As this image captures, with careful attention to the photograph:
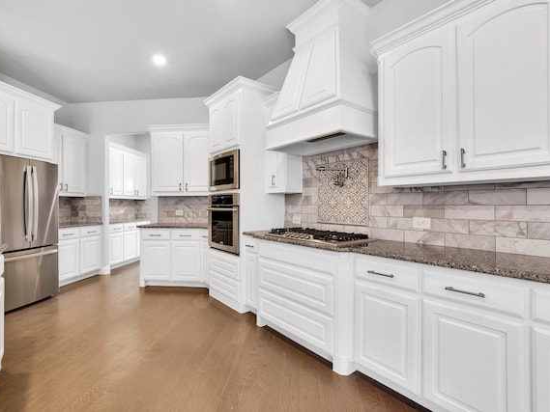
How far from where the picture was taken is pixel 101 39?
126 inches

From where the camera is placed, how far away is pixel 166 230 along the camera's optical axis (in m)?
4.25

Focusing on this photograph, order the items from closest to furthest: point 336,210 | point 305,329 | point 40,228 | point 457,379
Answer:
point 457,379, point 305,329, point 336,210, point 40,228

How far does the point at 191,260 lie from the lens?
421 centimetres

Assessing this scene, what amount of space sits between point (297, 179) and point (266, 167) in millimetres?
385

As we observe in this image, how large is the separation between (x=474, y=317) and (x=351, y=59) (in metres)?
1.98

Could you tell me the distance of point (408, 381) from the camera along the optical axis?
1.74 m

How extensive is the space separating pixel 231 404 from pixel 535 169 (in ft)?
6.91

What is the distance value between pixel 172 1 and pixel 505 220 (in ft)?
10.1

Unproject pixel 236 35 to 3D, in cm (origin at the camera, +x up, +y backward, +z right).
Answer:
(181, -315, -41)

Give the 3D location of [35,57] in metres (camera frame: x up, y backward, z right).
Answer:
(1.80, -3.55, -2.90)

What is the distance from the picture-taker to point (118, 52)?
3496mm

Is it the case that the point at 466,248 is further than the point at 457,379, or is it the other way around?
the point at 466,248

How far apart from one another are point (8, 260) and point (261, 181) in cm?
294

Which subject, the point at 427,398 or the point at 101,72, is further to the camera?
the point at 101,72

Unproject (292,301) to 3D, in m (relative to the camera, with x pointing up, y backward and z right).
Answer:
(-0.79, -2.48, 0.14)

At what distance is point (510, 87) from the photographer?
1.58m

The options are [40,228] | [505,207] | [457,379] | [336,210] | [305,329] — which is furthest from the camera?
[40,228]

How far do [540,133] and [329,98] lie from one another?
1285 mm

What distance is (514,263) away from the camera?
1.49 metres

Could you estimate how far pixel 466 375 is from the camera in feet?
4.91

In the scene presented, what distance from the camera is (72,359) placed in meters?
2.29
